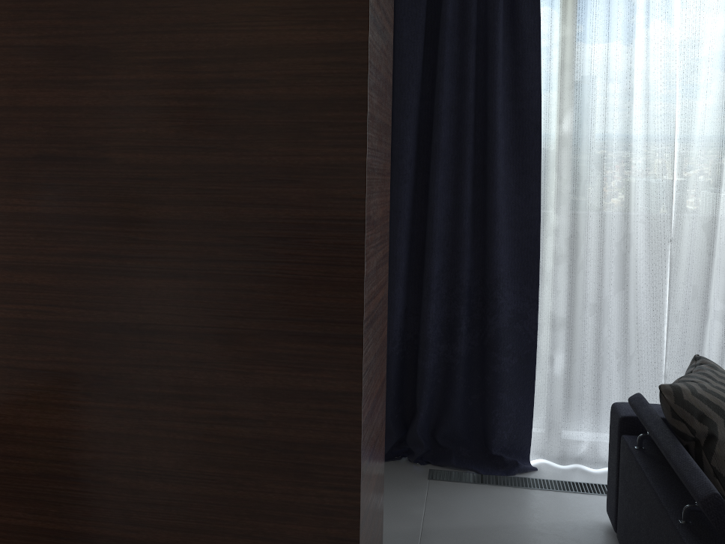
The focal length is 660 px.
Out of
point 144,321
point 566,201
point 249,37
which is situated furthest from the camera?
point 566,201

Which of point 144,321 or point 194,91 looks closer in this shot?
point 194,91

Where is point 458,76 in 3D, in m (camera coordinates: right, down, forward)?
(0.46, -0.93, 3.06)

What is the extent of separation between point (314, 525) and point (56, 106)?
1.24 metres

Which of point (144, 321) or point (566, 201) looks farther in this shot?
point (566, 201)

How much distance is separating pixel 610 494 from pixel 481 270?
1.10m

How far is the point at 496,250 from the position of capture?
3.11m

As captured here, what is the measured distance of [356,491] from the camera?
1.67 meters

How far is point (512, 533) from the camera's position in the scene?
2.70 metres

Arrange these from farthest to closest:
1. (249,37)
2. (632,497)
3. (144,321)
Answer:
(632,497) > (144,321) > (249,37)

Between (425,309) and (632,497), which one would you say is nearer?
(632,497)

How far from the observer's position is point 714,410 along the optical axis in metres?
2.13

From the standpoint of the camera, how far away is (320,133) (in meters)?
1.56

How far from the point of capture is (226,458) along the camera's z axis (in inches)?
67.4

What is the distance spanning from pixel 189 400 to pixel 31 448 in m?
0.47

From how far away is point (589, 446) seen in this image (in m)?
3.26

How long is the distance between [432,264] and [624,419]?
1.06 m

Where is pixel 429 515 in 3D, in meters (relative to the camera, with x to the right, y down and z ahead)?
(0.28, 1.00, 2.83)

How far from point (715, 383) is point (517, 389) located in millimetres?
1077

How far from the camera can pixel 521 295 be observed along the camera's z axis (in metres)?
3.17

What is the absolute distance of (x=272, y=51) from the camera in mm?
1550

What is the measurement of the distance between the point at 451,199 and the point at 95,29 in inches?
74.8

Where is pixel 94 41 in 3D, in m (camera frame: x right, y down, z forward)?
(-0.67, -0.58, 1.62)
